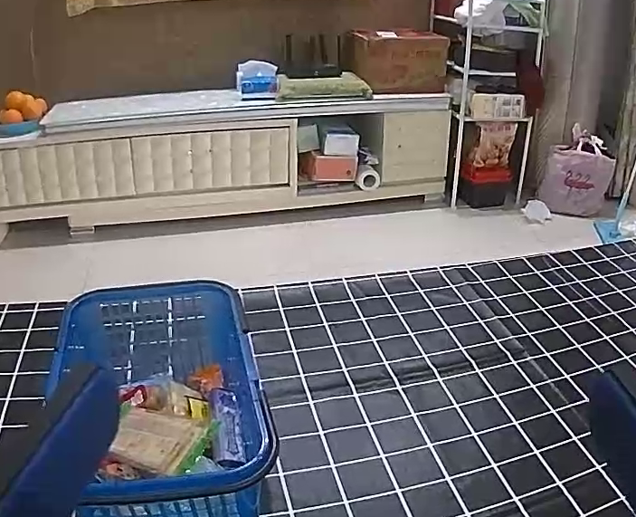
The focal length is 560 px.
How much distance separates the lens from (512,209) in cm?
210.6

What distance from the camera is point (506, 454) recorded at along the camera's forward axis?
1.727 ft

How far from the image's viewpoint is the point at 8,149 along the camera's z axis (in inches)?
65.31

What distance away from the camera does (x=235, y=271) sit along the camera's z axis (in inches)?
67.39

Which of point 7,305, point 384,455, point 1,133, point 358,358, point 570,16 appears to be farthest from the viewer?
point 570,16

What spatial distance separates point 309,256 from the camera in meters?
1.787

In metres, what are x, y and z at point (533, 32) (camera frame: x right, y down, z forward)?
(0.805, -0.838, 1.845)

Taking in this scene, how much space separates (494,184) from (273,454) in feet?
6.217

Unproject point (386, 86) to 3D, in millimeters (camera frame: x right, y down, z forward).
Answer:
(250, -627, 1954)

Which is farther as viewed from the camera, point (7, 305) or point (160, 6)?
point (160, 6)

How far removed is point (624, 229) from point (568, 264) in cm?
129.5

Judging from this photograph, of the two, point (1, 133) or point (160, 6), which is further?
point (160, 6)

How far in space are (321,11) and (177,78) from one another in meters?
0.619

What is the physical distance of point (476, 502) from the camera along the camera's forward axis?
473mm

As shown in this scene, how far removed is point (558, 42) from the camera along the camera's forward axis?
191.4cm

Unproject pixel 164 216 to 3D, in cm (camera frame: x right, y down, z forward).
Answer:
(-54.5, -14.0, 191.2)

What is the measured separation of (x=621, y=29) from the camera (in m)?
1.917

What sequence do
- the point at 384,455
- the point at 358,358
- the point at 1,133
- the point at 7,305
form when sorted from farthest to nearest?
1. the point at 1,133
2. the point at 7,305
3. the point at 358,358
4. the point at 384,455

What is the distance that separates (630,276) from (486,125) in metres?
1.284

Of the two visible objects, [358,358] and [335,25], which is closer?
[358,358]

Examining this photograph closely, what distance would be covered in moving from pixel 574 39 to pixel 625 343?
65.27 inches

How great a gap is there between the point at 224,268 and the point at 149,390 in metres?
1.167

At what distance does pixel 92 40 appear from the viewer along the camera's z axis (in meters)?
1.874
